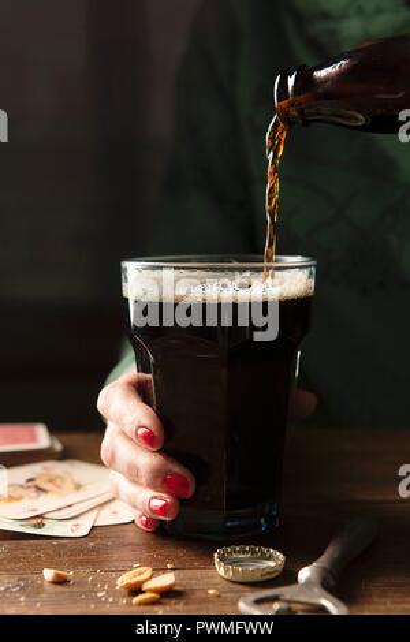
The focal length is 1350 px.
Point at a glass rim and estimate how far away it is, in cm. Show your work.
Pixel: (219, 261)
Endpoints: (122, 261), (316, 261)
Apparent size = 316 - 122 = 194 px
Actual size ~ 10.0 cm
Depth = focal length * actual size / apparent size = 1350 * 10.0 / 194 = 69.6 cm
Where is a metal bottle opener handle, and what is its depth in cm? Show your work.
Pixel: (317, 574)
Endpoints: (241, 612), (376, 530)
Apparent size = sqrt((376 - 241)**2 + (612 - 530)**2) = 158 px
Actual size ~ 6.7 cm
Depth = focal length * actual size / apparent size = 1350 * 6.7 / 158 = 57.2 cm
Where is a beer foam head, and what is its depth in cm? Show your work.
Pixel: (217, 286)
Endpoints: (123, 287), (313, 284)
Apparent size = sqrt((313 - 123)**2 + (287 - 284)**2) = 190 px
Actual size ~ 8.8 cm
Depth = focal length * actual size / apparent size = 1350 * 8.8 / 190 = 62.5 cm
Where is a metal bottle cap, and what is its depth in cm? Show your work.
Pixel: (248, 563)
Endpoints: (213, 560), (283, 564)
Apparent size = sqrt((283 - 213)**2 + (564 - 560)**2) = 70 px
Actual size ~ 3.1 cm
Depth = focal length * actual size / apparent size = 1350 * 3.1 / 70 = 59.8 cm
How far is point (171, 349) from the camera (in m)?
0.64
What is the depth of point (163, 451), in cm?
64.8
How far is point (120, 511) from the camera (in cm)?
68.0
